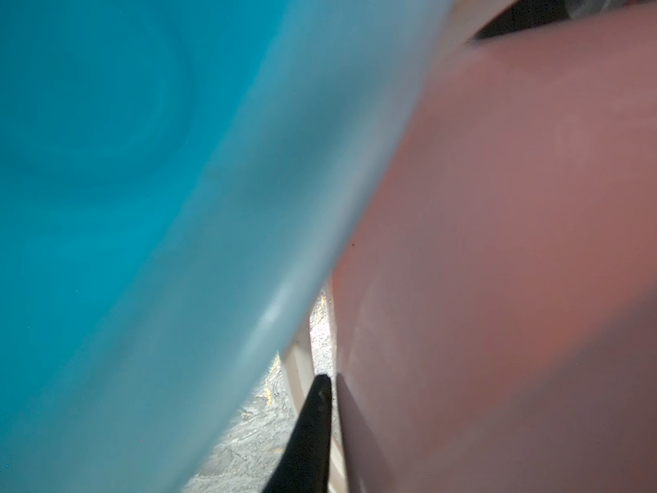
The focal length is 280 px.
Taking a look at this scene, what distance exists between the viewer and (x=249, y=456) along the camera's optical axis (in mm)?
221

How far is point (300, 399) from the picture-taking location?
8.25 inches

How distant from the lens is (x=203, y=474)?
8.43 inches

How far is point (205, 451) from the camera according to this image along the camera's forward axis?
0.702ft

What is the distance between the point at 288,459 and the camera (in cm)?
6.9

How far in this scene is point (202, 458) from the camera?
0.214 metres

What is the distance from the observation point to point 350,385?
0.093m

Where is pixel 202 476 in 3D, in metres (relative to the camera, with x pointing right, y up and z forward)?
(-0.090, -0.156, 0.214)

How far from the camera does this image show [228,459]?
21.7cm
